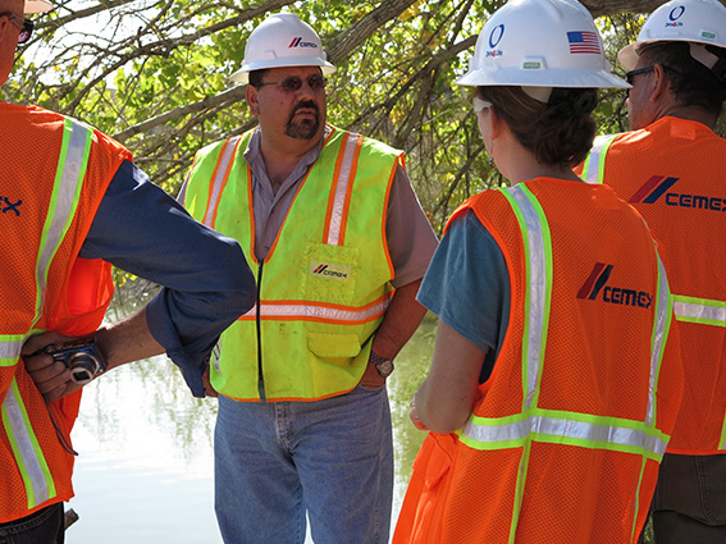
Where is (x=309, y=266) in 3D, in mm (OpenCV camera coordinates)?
(-188, -18, 3585)

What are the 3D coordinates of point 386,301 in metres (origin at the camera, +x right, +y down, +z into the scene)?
(0.08, 0.11, 3.75)

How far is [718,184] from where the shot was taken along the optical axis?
3.01 m

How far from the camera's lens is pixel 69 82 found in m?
5.72

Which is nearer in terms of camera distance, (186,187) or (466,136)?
(186,187)

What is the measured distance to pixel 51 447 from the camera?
79.9 inches

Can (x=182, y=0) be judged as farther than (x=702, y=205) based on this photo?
Yes

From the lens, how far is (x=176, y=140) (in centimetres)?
594

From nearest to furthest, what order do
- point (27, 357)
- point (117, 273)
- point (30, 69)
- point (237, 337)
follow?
point (27, 357), point (237, 337), point (30, 69), point (117, 273)

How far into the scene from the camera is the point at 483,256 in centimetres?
217

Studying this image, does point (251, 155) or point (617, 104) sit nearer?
point (251, 155)

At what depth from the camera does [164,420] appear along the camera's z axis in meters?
11.0

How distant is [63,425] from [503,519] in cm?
94

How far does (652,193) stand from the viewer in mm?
3021

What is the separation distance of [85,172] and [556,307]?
38.9 inches

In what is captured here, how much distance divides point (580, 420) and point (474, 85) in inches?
31.3

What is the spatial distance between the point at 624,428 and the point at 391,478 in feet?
5.15

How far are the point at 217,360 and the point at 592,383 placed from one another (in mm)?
1836

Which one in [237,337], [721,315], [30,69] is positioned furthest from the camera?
[30,69]

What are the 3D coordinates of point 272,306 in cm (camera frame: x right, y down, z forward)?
(-32, 12, 359)

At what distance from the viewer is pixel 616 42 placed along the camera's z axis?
829 centimetres

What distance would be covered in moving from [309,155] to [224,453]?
1.13m

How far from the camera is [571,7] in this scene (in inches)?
97.8
